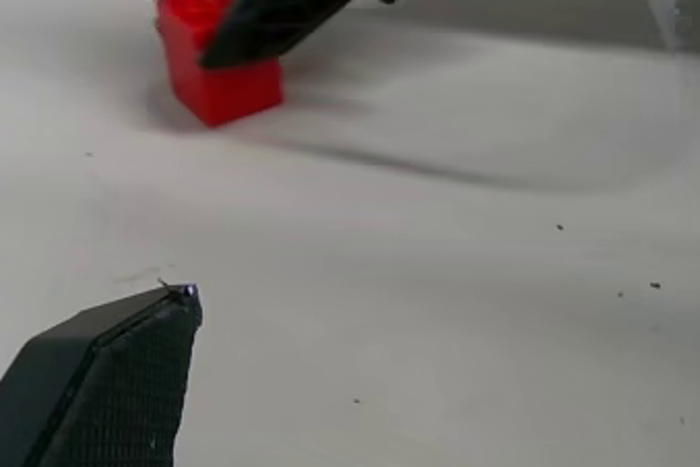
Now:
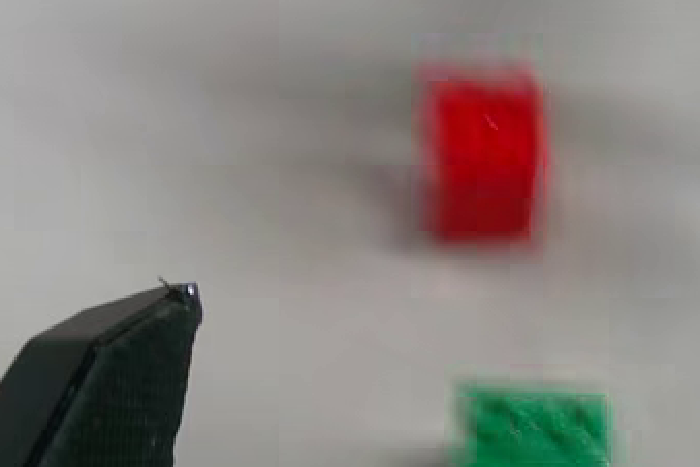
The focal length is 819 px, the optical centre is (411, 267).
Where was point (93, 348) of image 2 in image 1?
on the gripper
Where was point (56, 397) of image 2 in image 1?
on the gripper
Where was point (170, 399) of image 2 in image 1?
on the gripper
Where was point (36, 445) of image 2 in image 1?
on the gripper
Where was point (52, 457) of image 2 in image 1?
on the gripper
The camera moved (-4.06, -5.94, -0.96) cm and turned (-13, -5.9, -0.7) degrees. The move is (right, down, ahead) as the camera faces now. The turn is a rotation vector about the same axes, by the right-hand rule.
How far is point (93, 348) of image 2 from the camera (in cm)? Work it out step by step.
Match in image 1: it moves with the camera, so can't triangulate
Depth ≈ 7.4 cm
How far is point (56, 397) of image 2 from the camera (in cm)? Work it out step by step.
Match in image 1: it moves with the camera, so can't triangulate
Depth ≈ 6.8 cm
